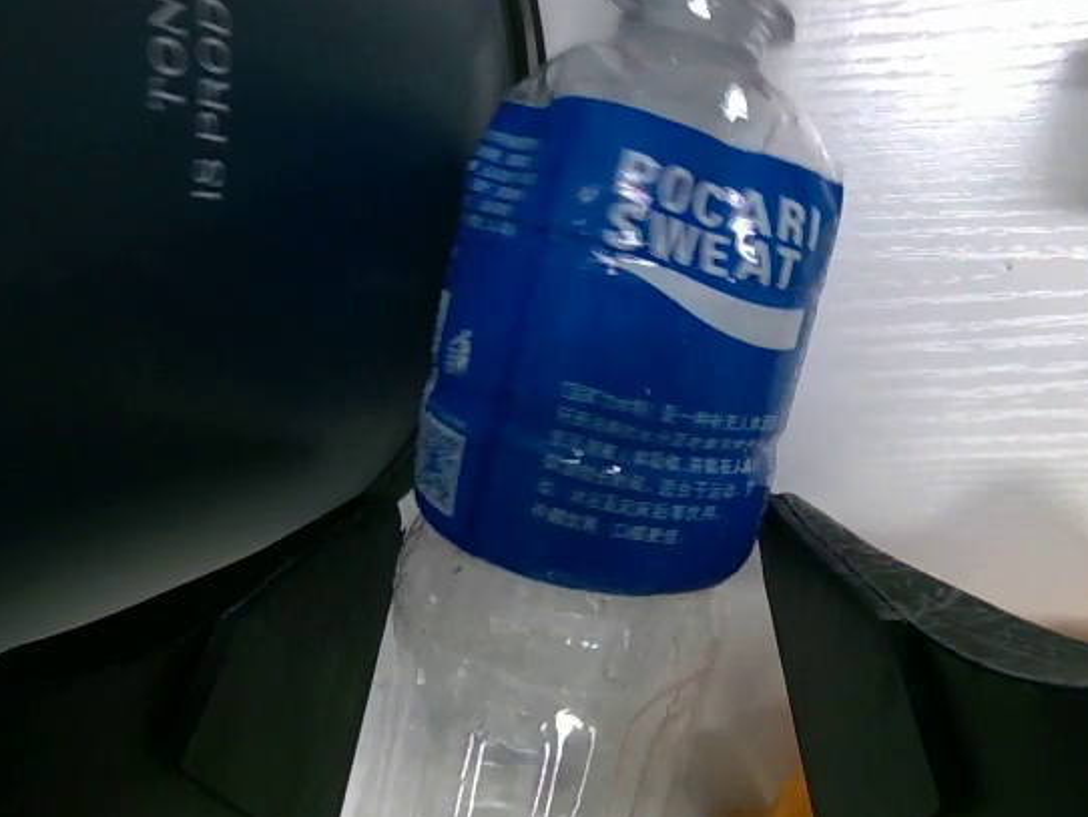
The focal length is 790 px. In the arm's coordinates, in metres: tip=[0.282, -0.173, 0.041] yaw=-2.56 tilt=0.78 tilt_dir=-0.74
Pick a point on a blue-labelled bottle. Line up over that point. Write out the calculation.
Blue-labelled bottle: pixel (653, 199)
Where the gripper would land: (577, 508)
Offset right in the picture ≈ 0.020 m
Offset up in the picture ≈ 0.052 m
Picture right, in the arm's axes = (cos(yaw), sin(yaw)) = (cos(-2.56), sin(-2.56)) = (-0.836, -0.549)
Picture up, in the arm's axes = (-sin(yaw), cos(yaw)) = (0.549, -0.836)
Move = offset right * picture right + offset up * picture up = 0.020 * (-0.836, -0.549) + 0.052 * (0.549, -0.836) = (0.012, -0.054) m
Goal = tip + move = (0.282, -0.173) + (0.012, -0.054) = (0.294, -0.227) m
Length of the move = sqrt(0.012^2 + (-0.054)^2) = 0.055 m
Lined up before moving (within 0.02 m)? 0.055 >= 0.02, so no
